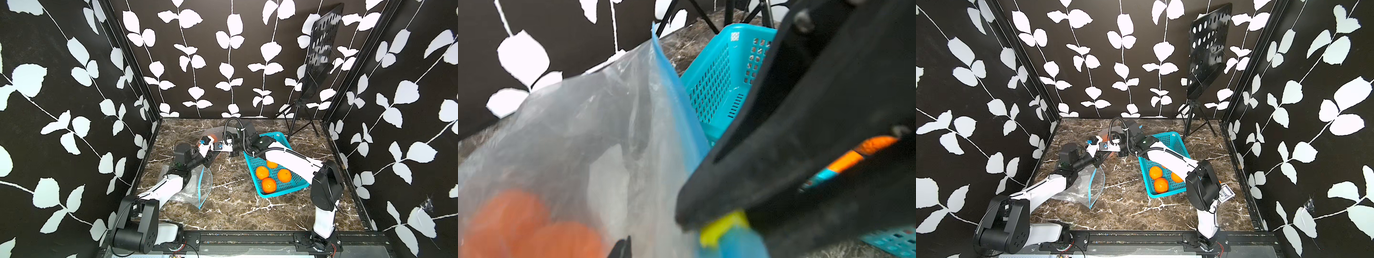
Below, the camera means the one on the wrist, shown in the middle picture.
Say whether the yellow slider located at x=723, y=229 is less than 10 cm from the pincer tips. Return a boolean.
true

